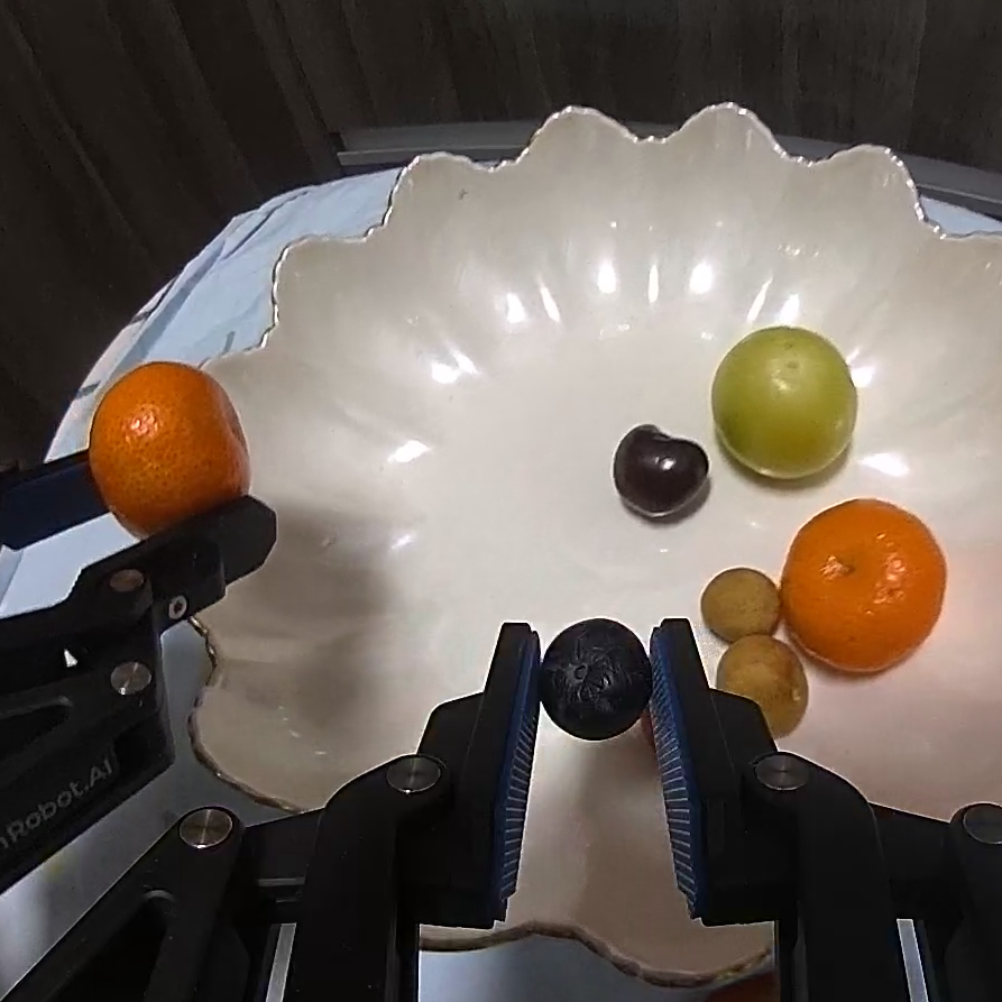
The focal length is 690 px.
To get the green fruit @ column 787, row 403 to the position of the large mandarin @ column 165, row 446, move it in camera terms 0.150 m to the left, 0.014 m down and 0.073 m back.
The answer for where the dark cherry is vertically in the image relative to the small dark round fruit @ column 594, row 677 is up.
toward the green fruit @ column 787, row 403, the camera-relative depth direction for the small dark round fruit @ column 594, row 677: farther
